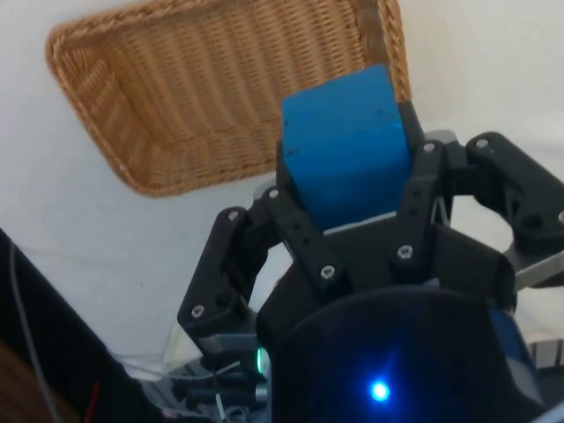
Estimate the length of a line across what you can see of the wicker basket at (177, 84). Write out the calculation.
Actual size ≈ 29.7 cm
Edge pixels: (80, 118), (403, 39)
Size in pixels = √((403 − 80)² + (118 − 39)²) = 333 px
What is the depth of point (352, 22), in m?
0.489
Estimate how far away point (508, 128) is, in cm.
57.9
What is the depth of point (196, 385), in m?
0.920
